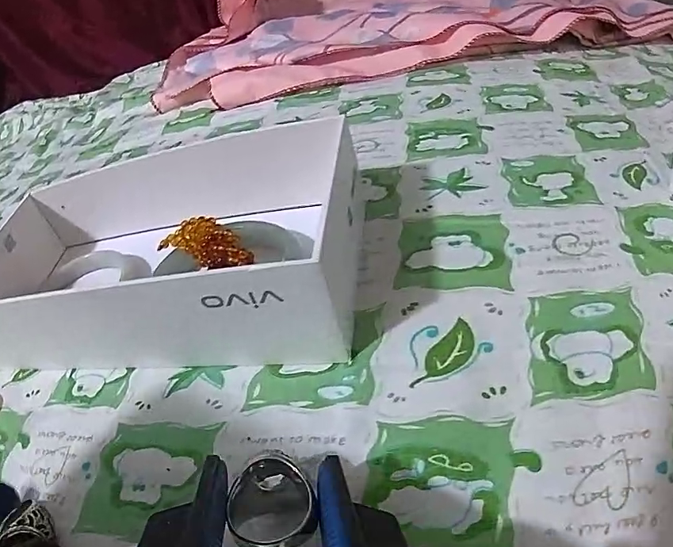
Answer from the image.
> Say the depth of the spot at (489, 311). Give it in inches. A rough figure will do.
Approx. 6 in.
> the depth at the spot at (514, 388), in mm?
Approx. 139 mm.
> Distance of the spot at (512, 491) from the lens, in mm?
Approx. 115 mm.
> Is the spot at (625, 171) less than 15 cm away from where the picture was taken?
No.
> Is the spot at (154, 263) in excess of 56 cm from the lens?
No.
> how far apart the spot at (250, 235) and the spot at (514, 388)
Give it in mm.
Approx. 134 mm.
